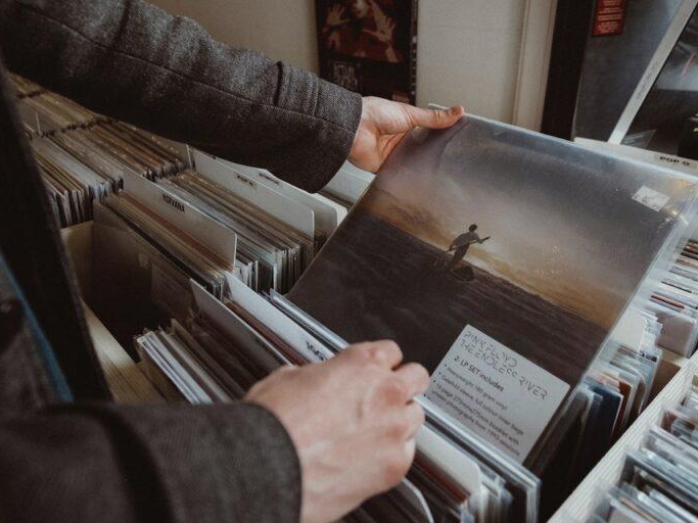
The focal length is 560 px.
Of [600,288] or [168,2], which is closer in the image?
[600,288]

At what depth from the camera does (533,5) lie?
1.18 metres

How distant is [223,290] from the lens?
878mm

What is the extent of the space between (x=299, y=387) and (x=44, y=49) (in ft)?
1.87

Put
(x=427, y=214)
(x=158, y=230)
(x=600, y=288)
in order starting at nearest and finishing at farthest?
1. (x=600, y=288)
2. (x=427, y=214)
3. (x=158, y=230)

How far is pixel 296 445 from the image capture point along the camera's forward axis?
0.43m

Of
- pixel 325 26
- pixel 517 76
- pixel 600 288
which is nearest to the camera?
pixel 600 288

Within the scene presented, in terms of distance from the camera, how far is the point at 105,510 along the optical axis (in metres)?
0.34

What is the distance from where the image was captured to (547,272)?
708 mm

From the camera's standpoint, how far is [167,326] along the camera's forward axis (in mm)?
1086

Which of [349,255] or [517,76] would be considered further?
[517,76]

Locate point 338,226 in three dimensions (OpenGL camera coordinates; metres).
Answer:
(-0.02, 0.06, -0.96)

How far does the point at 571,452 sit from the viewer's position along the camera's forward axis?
2.22 ft

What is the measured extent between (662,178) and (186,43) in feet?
2.16

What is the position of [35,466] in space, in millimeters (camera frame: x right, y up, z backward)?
(-181, -119, -338)

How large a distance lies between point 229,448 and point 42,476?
0.11 m

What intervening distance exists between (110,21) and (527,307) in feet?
2.14

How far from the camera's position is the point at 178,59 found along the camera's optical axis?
78cm

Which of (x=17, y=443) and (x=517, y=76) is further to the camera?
(x=517, y=76)

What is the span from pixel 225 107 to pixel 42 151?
2.75ft

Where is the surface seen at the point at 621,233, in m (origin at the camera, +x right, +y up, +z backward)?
(0.34, 0.03, -0.68)

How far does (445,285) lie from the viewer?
78 centimetres

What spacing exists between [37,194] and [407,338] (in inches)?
18.5
